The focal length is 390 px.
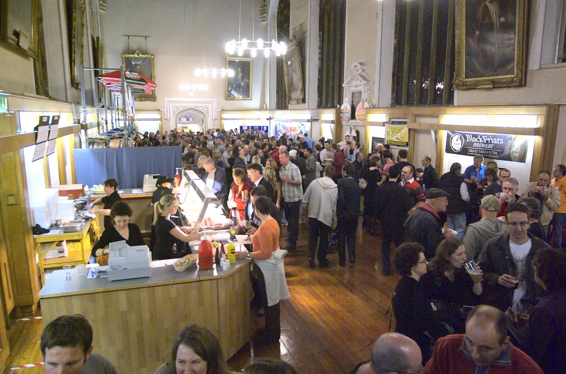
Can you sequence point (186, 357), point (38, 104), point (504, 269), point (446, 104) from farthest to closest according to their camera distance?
point (446, 104)
point (38, 104)
point (504, 269)
point (186, 357)

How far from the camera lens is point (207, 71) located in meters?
18.6

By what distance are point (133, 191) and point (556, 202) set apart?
7.30 m

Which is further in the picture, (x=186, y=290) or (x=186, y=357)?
(x=186, y=290)

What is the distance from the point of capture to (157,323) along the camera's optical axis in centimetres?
341

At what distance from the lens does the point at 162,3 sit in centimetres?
2033

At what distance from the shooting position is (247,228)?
17.3ft

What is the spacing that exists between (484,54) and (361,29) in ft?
17.4

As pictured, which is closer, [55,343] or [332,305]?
[55,343]

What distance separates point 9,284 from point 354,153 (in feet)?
26.7

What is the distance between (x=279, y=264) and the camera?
400cm

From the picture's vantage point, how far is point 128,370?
3344 mm

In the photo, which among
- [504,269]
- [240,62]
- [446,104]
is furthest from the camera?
[240,62]

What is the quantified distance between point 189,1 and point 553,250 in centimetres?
2195

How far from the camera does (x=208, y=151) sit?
8750 millimetres

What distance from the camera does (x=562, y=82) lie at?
618 cm

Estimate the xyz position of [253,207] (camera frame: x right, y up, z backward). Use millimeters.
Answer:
(-392, -275, -5129)

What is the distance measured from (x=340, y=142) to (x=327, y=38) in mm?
4951

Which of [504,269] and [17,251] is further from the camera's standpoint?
[17,251]

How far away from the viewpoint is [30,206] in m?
5.21

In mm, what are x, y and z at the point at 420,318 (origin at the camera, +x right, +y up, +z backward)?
(944, -900, -2646)

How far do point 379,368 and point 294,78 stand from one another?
17.1 meters

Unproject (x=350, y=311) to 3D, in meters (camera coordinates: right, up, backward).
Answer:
(0.82, -1.53, -4.75)
